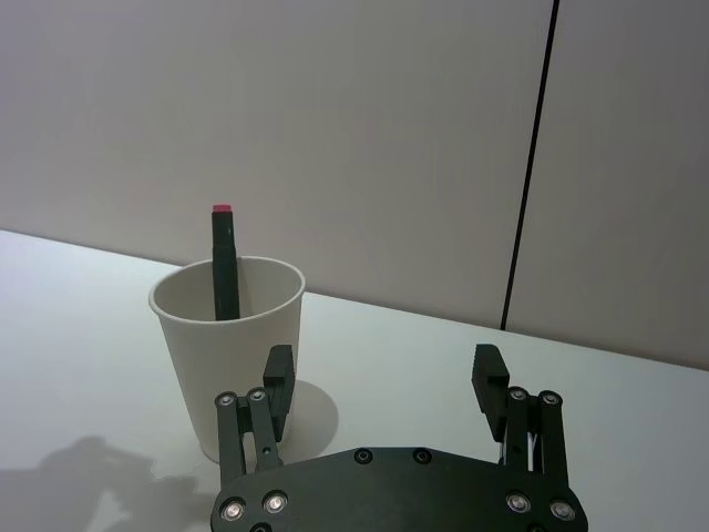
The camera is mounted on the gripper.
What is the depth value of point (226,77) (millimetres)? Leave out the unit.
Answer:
437
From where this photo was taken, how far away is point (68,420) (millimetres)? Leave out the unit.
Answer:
308
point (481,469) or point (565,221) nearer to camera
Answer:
point (481,469)
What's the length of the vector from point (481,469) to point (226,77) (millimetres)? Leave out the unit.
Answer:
436
